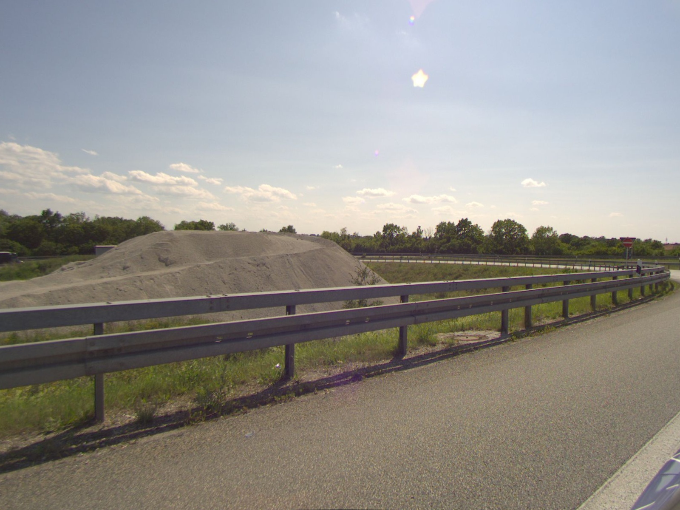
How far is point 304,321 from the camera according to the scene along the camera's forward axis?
38478 millimetres

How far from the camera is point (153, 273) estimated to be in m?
40.7

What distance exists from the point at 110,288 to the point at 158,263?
10.6m

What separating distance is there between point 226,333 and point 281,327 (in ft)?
19.3

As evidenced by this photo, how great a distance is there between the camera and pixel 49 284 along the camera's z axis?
37.4m

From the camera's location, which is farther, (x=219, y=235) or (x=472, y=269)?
(x=472, y=269)

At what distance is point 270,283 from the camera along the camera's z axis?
41473 millimetres

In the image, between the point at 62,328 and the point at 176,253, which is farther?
the point at 176,253

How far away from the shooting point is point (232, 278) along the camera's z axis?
40081 millimetres

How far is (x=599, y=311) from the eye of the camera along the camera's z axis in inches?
424

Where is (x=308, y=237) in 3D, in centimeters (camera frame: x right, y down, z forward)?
(-476, -248, 6368)

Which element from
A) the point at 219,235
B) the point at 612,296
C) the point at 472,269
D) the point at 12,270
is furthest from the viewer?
the point at 12,270

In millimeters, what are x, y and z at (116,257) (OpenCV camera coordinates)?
(-23197, 225, 44093)

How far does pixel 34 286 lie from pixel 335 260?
28822mm

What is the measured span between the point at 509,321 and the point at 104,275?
135ft

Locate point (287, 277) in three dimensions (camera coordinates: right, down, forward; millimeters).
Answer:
(-5423, 2192, 43681)

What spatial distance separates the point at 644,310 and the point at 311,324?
30.2 meters

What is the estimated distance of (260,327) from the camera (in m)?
35.7

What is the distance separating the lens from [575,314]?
408 inches

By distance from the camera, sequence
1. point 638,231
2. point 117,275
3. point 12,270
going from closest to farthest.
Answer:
point 638,231 → point 117,275 → point 12,270

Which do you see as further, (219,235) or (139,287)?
(219,235)

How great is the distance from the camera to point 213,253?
48.4m

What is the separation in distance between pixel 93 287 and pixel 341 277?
2371 centimetres
